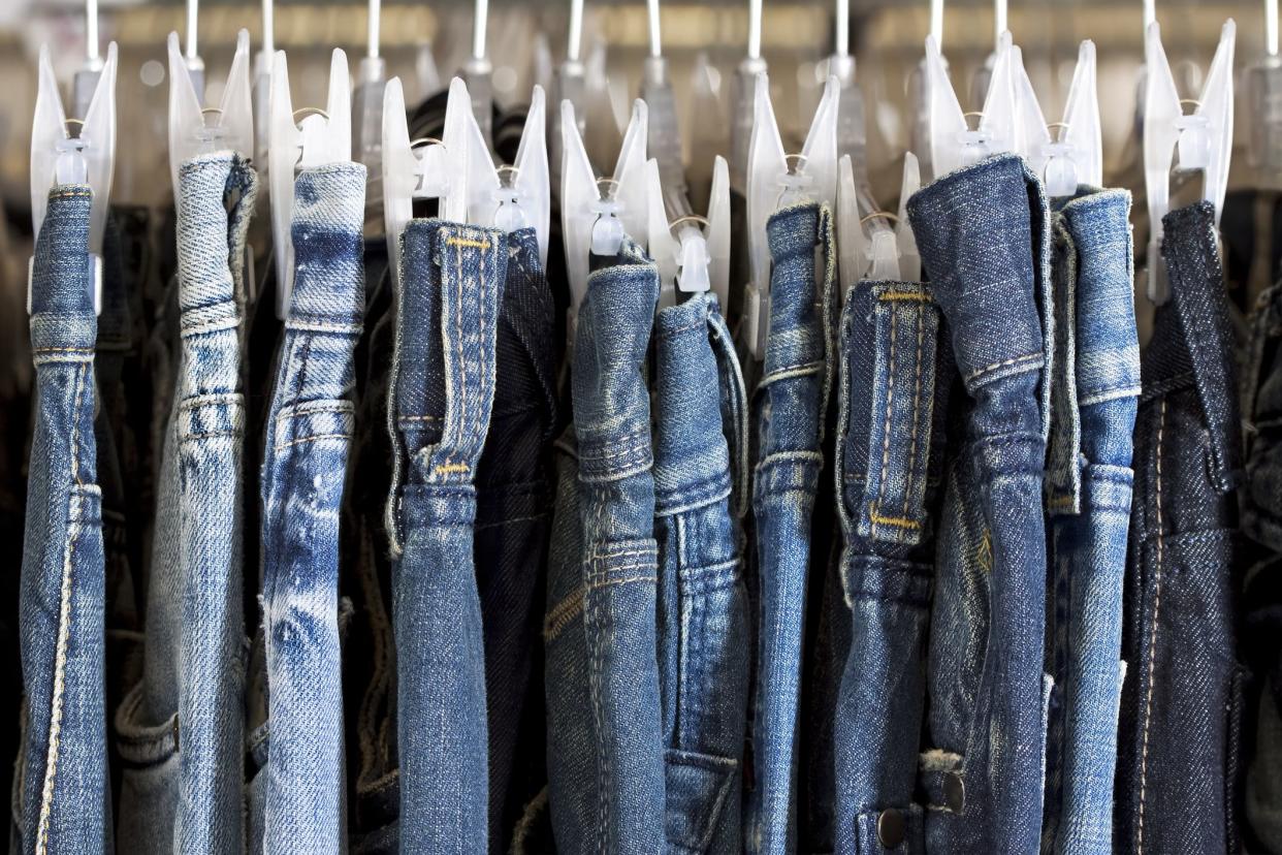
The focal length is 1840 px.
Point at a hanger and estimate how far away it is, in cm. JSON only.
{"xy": [782, 190], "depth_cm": 43.2}
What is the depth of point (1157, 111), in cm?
42.6
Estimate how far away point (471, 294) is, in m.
0.387
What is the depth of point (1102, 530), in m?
0.392
